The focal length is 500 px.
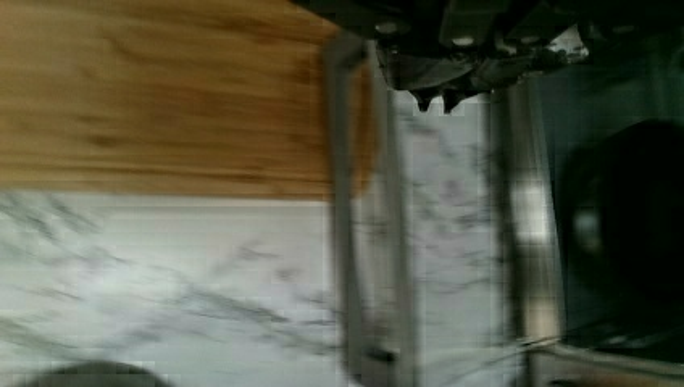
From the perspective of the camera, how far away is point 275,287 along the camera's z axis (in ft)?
1.343

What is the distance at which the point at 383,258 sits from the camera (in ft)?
1.477

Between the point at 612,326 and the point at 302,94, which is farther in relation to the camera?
the point at 612,326

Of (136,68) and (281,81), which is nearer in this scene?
(136,68)

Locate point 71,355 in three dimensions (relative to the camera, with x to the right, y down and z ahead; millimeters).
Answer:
(-193, 116, 347)

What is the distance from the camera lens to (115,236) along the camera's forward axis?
367mm

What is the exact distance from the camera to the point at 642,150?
1.550 ft

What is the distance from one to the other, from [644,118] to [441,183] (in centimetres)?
25.3

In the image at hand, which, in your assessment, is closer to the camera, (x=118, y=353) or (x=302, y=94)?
(x=118, y=353)

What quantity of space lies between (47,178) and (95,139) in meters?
0.041

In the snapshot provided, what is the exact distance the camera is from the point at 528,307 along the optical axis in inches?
18.70

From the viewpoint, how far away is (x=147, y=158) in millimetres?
368

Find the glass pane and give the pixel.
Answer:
(447,242)

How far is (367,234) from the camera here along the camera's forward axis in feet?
1.464

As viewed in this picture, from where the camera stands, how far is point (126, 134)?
364 millimetres

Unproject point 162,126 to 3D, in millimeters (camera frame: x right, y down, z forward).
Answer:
(-140, -46, 374)

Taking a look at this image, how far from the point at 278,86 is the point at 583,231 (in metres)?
0.296

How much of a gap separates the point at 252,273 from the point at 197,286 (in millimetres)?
43
